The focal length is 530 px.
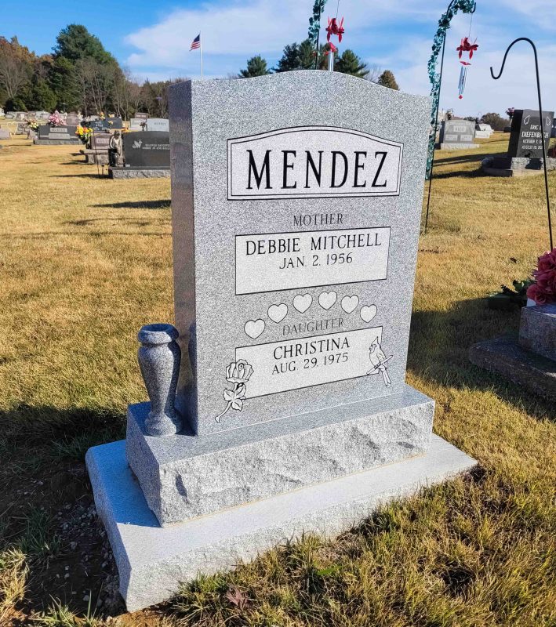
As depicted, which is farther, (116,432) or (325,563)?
(116,432)

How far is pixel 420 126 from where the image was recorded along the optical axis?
245 cm

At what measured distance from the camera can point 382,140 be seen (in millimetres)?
2365

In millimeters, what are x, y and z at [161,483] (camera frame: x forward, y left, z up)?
(2092, 455, -665)

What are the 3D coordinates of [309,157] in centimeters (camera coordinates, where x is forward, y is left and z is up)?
(221, -13, 64)

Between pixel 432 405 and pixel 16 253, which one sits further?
pixel 16 253

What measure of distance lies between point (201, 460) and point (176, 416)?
0.26 metres

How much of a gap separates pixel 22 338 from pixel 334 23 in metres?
3.52

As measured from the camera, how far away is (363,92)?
2258 millimetres

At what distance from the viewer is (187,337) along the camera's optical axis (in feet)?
7.52

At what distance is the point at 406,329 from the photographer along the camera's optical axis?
108 inches

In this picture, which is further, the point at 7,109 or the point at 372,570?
the point at 7,109

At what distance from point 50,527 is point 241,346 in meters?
1.22

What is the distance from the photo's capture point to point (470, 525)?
2.32 meters

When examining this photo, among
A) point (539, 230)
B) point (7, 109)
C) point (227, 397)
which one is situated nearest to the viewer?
point (227, 397)

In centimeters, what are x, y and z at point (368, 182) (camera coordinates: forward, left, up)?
(239, -40, 59)

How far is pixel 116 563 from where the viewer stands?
7.15 ft

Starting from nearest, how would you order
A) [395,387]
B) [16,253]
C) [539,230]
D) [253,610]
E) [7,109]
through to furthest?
[253,610], [395,387], [16,253], [539,230], [7,109]

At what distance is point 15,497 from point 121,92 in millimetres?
71118

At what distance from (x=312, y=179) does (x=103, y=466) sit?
5.43 feet

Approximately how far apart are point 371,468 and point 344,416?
335mm

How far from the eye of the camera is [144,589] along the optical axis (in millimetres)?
1990

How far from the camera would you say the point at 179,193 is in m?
2.14
